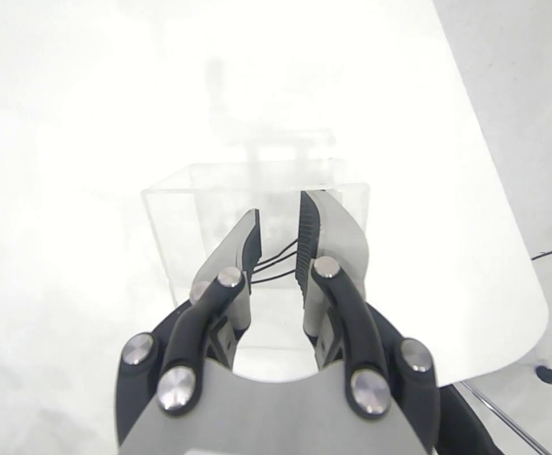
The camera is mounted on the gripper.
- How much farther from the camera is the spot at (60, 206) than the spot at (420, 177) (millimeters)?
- 28 mm
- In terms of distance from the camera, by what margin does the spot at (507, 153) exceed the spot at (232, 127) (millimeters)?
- 599 mm
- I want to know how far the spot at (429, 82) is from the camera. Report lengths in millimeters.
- 110 mm
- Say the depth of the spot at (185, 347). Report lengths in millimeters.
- 68 mm
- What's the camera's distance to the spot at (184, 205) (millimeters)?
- 151 mm
